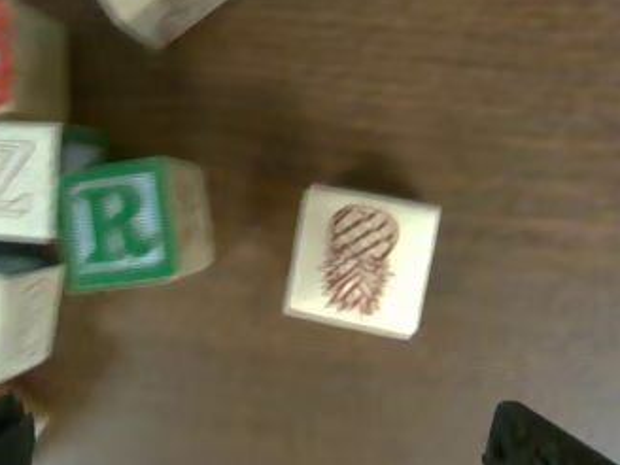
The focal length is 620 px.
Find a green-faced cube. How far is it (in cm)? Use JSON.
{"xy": [137, 239], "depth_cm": 15.3}
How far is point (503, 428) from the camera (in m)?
0.089
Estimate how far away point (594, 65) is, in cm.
16.0
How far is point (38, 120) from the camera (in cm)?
17.5
